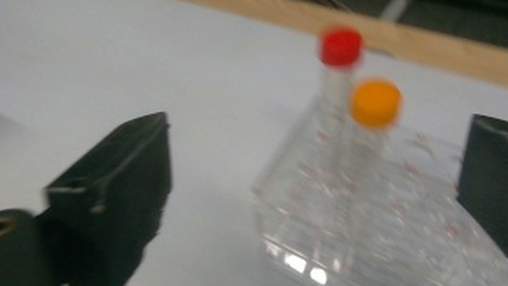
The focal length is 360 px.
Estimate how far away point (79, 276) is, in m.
0.067
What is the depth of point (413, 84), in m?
0.337
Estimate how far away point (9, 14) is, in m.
0.448
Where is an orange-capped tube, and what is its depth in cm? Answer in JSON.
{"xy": [375, 104], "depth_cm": 14.6}
